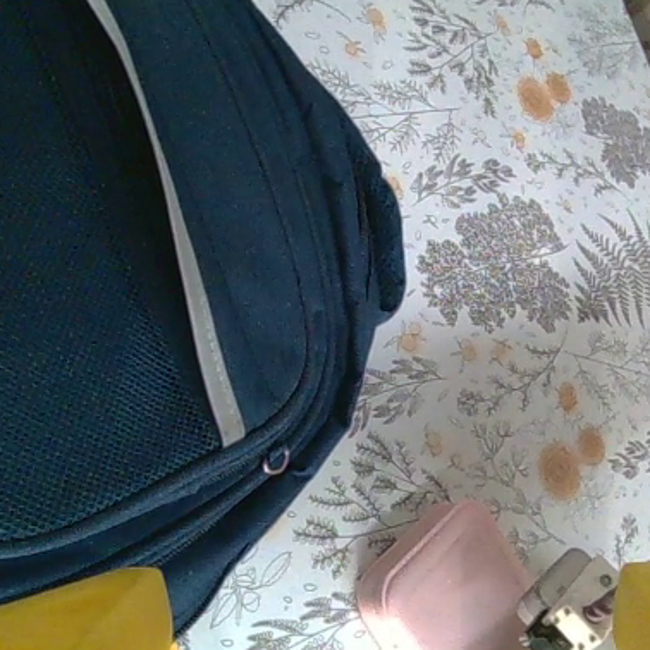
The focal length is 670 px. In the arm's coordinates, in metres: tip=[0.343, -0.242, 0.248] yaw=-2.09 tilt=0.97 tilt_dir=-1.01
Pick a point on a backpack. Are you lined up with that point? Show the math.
Backpack: pixel (117, 267)
Where the gripper would land if lowered vertically: (75, 602)
Error right in the image ≈ -0.021 m, ignoring height (the point only appears right of the landing spot because of the viewpoint)
Error up in the image ≈ 0.101 m
Image right, in the arm's axes = (cos(yaw), sin(yaw)) = (cos(-2.09), sin(-2.09)) = (-0.496, -0.868)
Image up, in the arm's axes = (-sin(yaw), cos(yaw)) = (0.868, -0.496)
Move = error right × image right + error up × image up = -0.021 × (-0.496, -0.868) + 0.101 × (0.868, -0.496) = (0.098, -0.032) m
Target = tip + move = (0.343, -0.242) + (0.098, -0.032) = (0.441, -0.274) m
Distance to move = √(0.098² + (-0.032)²) = 0.103 m
Lined up (within 0.02 m)? 0.103 ≥ 0.02, so no
